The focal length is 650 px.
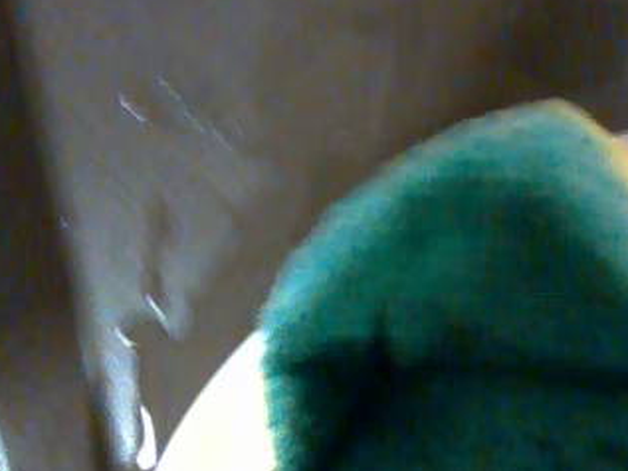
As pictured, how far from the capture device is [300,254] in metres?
0.099

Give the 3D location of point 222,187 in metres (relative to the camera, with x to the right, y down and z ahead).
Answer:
(-0.014, -0.007, 0.101)

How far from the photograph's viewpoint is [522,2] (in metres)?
0.085

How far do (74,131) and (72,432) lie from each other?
59 millimetres

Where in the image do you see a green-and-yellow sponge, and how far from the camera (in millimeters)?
[506,349], 87 millimeters

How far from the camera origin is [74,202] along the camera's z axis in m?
0.108

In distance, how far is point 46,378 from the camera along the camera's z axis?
0.120 m

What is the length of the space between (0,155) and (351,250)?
6.2cm

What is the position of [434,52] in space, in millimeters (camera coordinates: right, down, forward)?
(17, -25, 89)

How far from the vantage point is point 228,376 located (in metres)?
0.111

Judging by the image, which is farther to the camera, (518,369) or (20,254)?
(20,254)

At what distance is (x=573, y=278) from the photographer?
86 millimetres

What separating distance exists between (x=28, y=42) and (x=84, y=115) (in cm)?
1.4

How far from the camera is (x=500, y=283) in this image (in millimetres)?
87

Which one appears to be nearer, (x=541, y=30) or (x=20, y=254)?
(x=541, y=30)

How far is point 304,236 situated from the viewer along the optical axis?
0.100 metres

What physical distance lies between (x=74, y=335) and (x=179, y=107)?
0.047 metres
